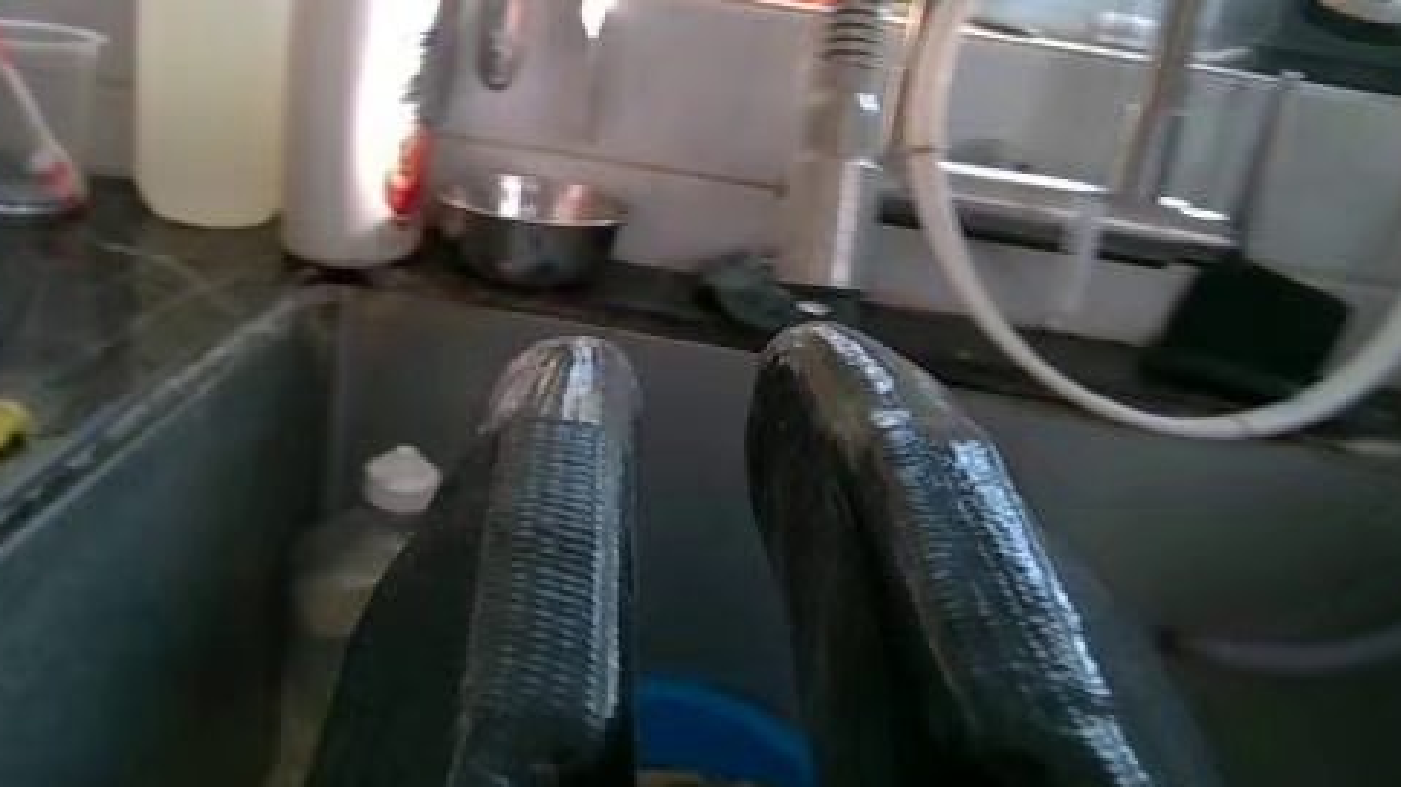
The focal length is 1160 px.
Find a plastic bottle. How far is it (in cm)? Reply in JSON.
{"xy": [363, 10], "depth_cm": 45.6}
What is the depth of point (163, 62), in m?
0.49
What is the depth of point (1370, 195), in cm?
49.9
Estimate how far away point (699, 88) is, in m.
0.52
